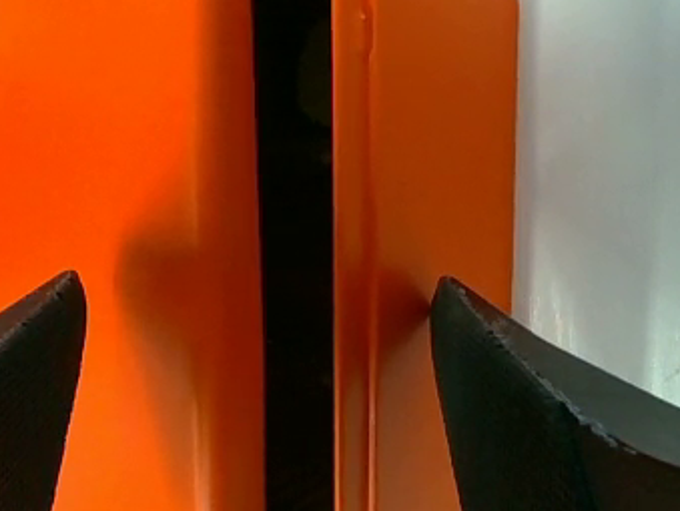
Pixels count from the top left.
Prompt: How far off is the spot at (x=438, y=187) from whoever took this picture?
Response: 15 centimeters

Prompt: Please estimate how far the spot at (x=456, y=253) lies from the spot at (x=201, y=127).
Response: 6 centimeters

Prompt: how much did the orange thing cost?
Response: can't tell from the photo

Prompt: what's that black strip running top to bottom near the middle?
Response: a dark gap or opening

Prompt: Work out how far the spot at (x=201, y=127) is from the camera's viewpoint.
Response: 13 centimeters

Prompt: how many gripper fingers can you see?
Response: there are two gripper fingers in view.

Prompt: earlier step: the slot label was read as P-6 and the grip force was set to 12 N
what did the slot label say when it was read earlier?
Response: P-6

